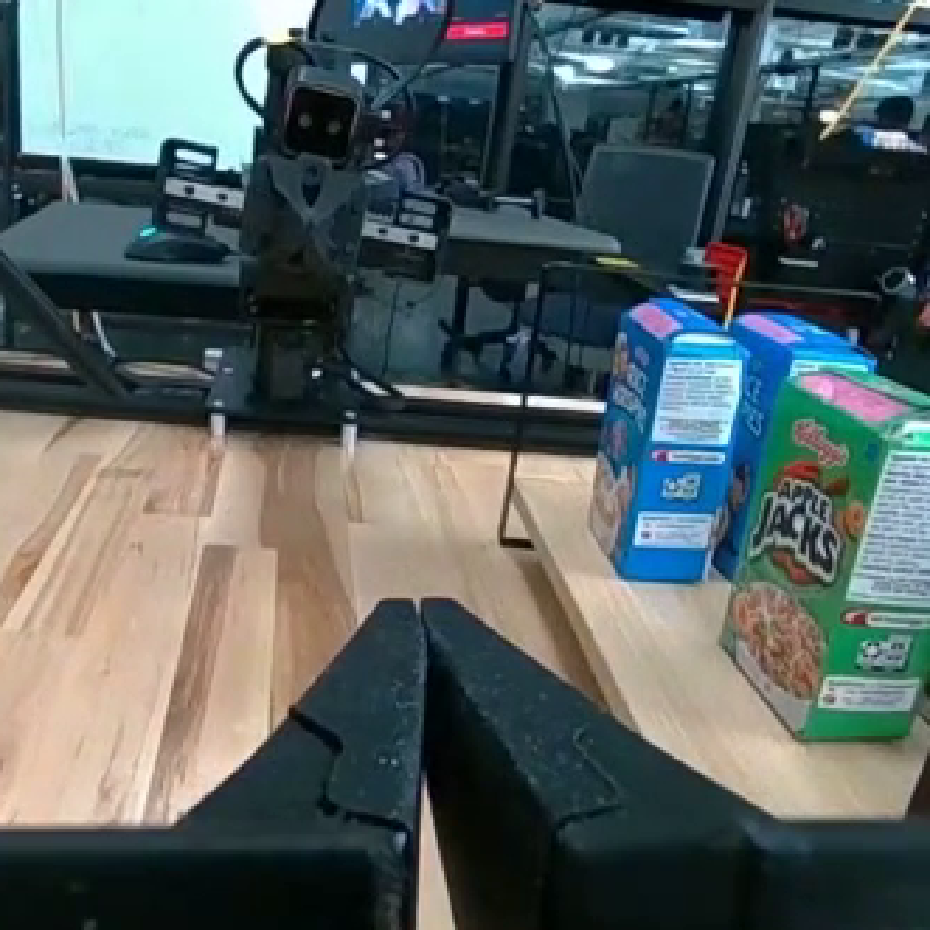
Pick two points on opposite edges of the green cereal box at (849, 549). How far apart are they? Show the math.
Actual span: about 13.3 cm
Opposite edges: (794, 732), (899, 385)
Span in the image = sqrt((899 - 794)^2 + (732 - 385)^2) = 363 px
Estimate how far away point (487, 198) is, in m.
1.371
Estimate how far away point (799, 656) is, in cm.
34.1
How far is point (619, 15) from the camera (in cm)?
360.3
